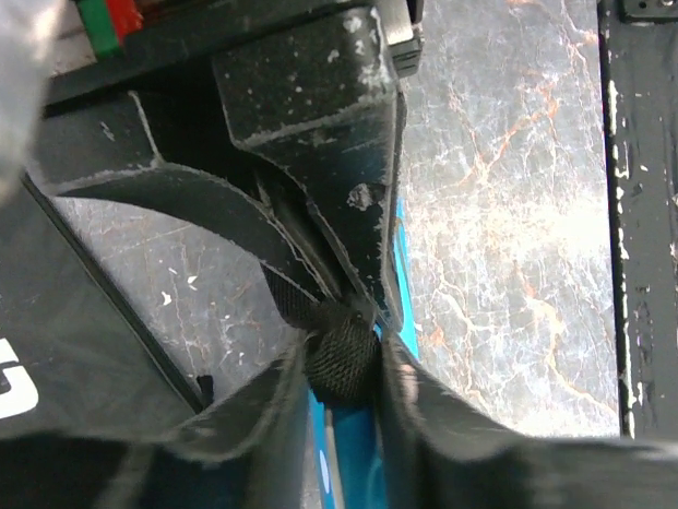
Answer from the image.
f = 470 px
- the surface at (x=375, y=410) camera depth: 5.0 inches
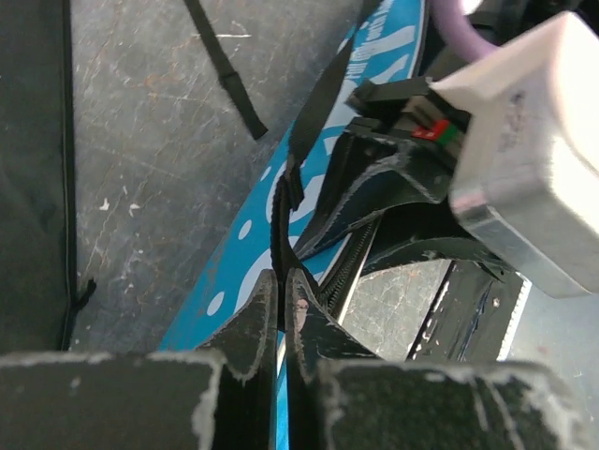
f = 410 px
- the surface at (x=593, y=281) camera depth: 3.5 inches
